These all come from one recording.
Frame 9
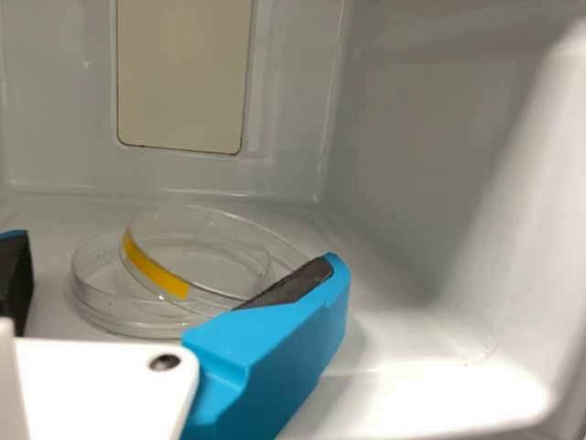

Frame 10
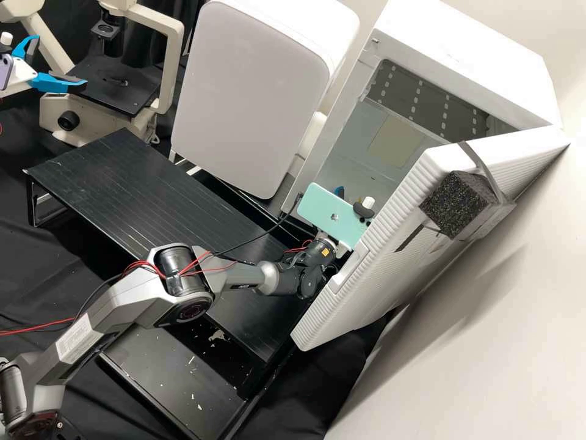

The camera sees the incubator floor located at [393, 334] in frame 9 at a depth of 183 mm.
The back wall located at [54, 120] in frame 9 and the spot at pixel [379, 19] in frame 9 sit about 249 mm from each other.
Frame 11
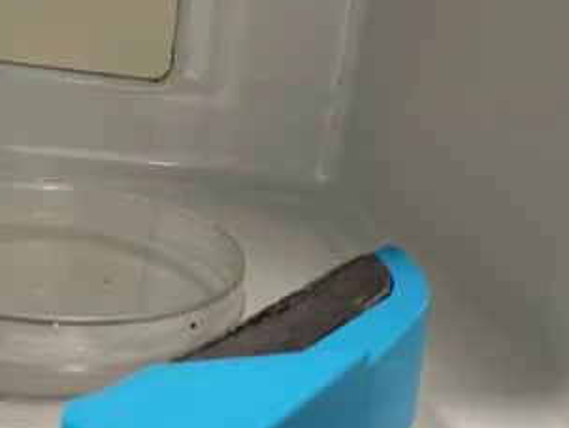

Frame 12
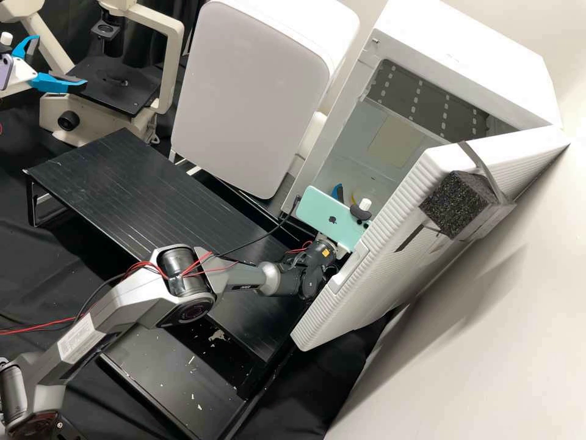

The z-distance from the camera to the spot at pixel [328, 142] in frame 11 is 357 mm.
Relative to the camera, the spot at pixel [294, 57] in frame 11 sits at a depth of 343 mm.
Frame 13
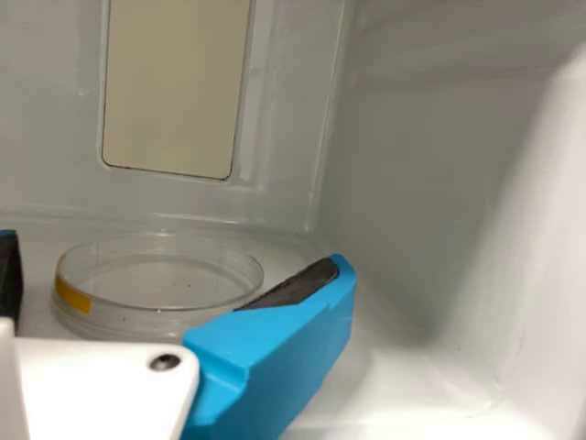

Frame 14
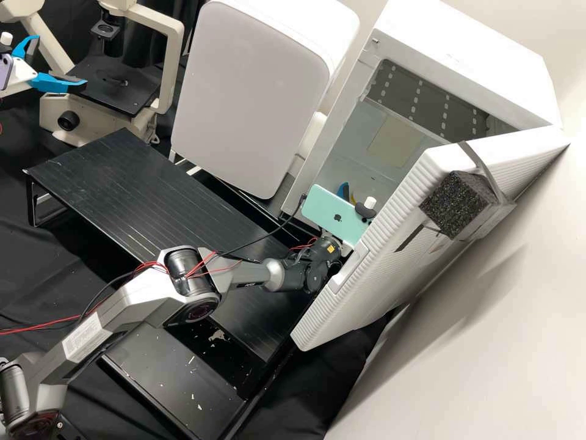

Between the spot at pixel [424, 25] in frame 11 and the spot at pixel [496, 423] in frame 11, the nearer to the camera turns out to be the spot at pixel [496, 423] in frame 11.
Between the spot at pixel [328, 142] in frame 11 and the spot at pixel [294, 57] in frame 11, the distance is 39 mm.
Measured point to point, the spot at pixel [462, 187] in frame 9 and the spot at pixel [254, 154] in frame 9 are 188 mm apart.
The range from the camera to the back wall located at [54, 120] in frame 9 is 313 mm.
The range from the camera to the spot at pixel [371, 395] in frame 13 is 148 mm.
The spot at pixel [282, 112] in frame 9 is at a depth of 336 mm.
